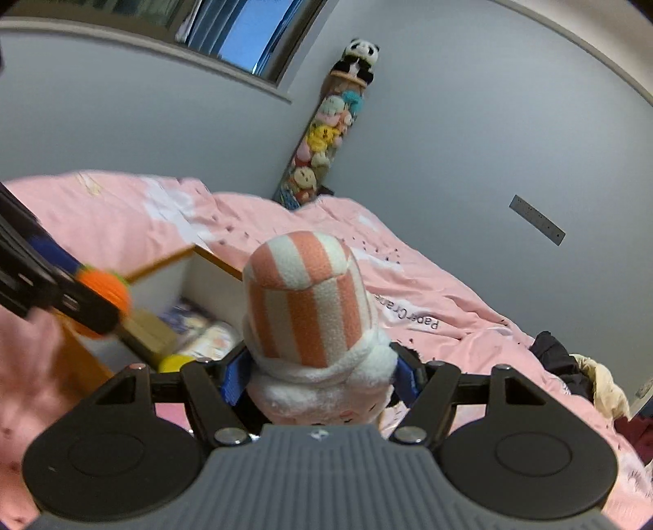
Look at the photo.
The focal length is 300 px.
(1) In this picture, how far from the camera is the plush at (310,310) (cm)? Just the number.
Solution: 9.8
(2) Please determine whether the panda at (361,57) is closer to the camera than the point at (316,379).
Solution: no
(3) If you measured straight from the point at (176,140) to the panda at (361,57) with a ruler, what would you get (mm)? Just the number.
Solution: 1263
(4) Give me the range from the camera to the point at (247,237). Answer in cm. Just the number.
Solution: 57.9
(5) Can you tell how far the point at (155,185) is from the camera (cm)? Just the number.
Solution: 46.0
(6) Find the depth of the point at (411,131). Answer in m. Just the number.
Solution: 1.738
